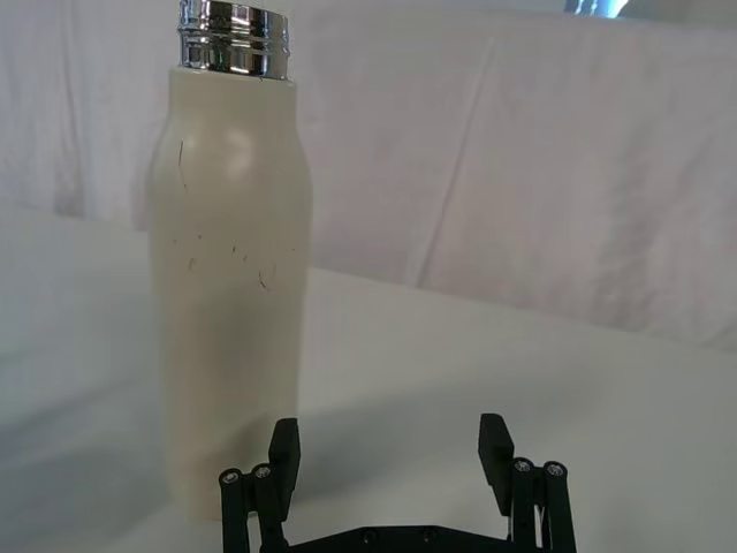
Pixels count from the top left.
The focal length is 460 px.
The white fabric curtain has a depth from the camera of 49.5 cm.
